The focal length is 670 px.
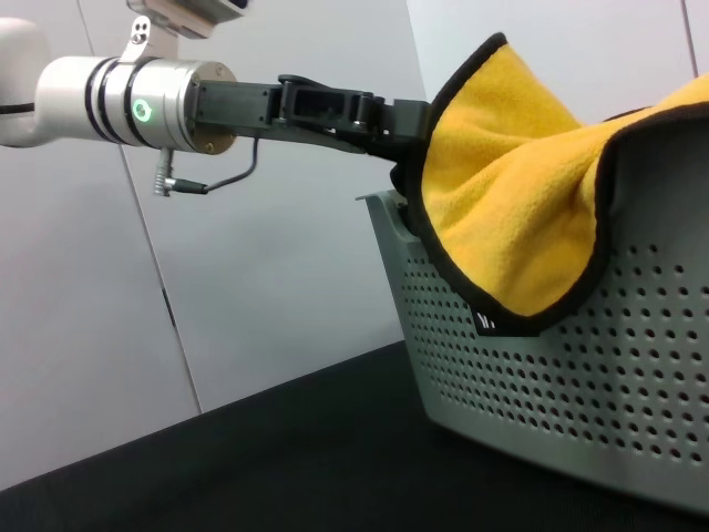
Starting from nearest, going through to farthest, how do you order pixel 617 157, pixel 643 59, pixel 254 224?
pixel 617 157 < pixel 643 59 < pixel 254 224

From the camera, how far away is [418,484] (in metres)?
0.455

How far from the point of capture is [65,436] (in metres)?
0.694

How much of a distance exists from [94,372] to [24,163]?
0.221m

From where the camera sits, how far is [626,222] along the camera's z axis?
1.026 feet

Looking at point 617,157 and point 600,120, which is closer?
point 617,157

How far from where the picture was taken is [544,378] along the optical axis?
0.394 meters

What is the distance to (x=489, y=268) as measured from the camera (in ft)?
1.134

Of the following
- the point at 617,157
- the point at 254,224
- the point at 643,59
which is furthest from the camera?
the point at 254,224

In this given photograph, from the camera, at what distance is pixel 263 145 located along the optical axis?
766mm

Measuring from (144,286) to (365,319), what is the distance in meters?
0.263

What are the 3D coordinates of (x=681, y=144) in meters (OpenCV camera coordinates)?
(0.132, -0.051, 0.280)

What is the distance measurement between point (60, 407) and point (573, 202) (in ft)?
1.888

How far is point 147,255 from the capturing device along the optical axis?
0.716 metres

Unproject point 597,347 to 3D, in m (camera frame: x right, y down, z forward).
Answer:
(0.123, 0.042, 0.353)

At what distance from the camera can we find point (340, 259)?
0.811 meters

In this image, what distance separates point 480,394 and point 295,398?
312 millimetres

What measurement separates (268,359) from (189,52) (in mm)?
351

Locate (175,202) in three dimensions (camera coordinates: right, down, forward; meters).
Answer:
(-0.201, -0.071, 0.725)

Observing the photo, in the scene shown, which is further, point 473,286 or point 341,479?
point 341,479

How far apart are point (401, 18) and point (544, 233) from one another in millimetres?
598

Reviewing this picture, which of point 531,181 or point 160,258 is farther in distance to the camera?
point 160,258

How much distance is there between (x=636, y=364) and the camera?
1.094ft
